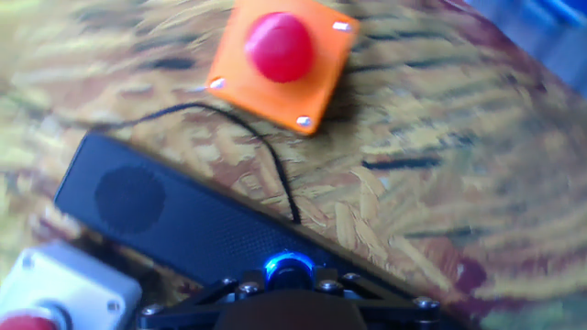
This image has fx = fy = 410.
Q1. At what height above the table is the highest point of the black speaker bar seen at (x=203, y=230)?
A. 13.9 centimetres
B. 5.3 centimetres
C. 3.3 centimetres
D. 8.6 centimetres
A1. B. 5.3 centimetres

